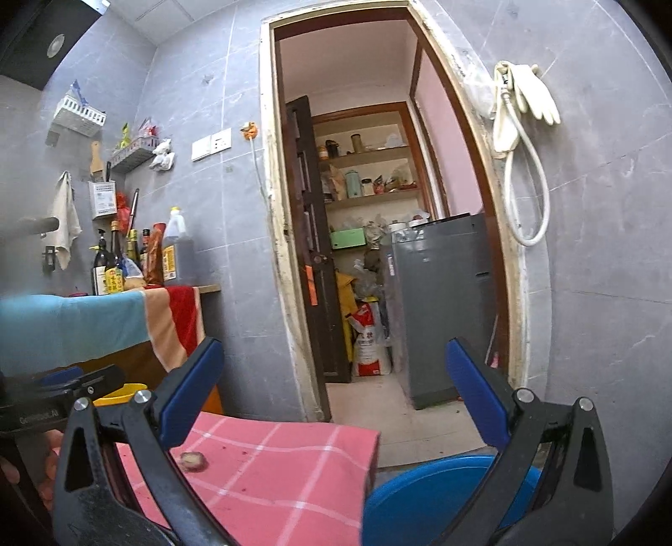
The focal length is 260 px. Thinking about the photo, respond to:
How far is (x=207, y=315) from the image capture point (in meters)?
0.764

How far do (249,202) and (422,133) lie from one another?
161.8 centimetres

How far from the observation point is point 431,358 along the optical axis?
100.7 centimetres

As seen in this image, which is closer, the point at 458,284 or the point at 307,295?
the point at 307,295

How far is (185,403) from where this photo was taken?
0.070 meters

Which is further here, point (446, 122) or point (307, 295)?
point (446, 122)

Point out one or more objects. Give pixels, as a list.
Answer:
- blue bin [424, 496]

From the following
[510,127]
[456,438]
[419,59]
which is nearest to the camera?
[510,127]

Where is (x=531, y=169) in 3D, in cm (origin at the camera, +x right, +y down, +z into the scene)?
(61.7, -30.0, 57.2)

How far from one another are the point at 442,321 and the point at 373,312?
63.0 centimetres

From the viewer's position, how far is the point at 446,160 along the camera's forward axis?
4.730 ft

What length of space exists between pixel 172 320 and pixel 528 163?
109.7cm

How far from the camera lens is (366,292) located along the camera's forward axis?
1.687 metres

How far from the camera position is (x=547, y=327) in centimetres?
58.4

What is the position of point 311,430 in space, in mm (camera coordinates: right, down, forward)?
(-29, 239, 321)

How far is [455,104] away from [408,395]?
1.262 m

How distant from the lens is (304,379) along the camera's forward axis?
73.4 cm

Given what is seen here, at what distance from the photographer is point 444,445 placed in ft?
2.384
